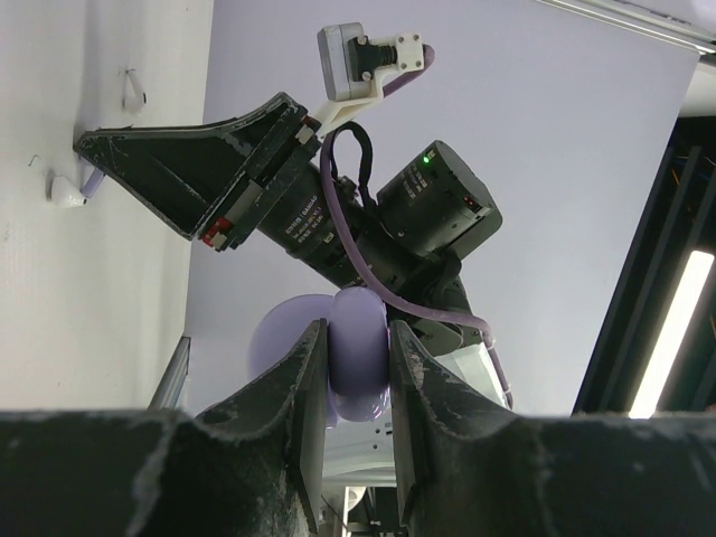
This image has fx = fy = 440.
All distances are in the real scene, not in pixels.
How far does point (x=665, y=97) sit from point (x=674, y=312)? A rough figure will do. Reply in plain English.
Just about 147 cm.
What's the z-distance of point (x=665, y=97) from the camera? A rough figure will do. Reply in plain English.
88 cm or so.
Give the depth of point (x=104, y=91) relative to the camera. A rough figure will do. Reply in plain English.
Point (x=104, y=91) sits about 27 cm away.
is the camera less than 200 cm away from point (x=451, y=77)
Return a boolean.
true
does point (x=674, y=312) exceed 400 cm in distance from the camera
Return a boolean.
false
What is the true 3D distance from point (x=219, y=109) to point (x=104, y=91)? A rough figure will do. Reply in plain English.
Best guess: 48 cm.
